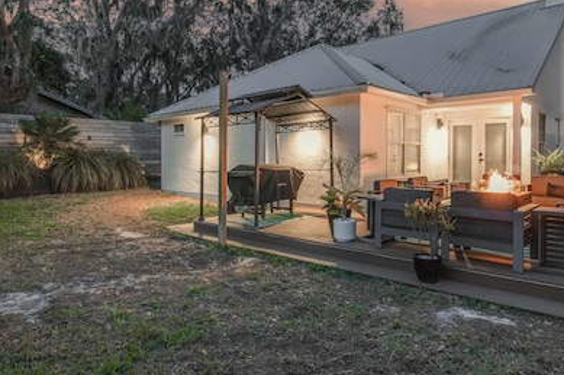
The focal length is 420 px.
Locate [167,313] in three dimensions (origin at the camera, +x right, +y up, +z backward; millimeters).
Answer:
(-975, -1066, -3596)

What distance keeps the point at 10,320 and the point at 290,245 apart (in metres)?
3.37

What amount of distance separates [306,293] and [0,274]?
134 inches

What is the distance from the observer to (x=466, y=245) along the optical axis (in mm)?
4524

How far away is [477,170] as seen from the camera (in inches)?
372

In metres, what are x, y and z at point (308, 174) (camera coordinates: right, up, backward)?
(0.54, 0.28, -8.82)

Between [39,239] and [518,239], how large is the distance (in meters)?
6.42

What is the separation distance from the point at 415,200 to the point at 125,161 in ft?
34.5

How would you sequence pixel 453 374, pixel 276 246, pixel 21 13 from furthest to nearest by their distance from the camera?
1. pixel 21 13
2. pixel 276 246
3. pixel 453 374

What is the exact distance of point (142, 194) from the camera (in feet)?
39.3

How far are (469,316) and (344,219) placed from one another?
7.42ft

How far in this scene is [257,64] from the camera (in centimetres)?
2428

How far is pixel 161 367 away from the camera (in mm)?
2687

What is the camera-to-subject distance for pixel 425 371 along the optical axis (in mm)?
2661

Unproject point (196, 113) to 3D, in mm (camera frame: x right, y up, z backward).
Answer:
(-2237, 1939, -10884)

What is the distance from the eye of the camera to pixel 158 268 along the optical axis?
4992mm

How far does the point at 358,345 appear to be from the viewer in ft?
9.93

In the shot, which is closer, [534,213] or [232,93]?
[534,213]

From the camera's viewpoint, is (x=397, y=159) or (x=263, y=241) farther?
(x=397, y=159)

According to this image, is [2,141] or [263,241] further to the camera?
[2,141]

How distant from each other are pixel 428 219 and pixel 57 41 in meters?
22.3

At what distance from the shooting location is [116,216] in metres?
8.52

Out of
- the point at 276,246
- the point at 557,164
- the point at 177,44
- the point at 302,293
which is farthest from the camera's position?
the point at 177,44
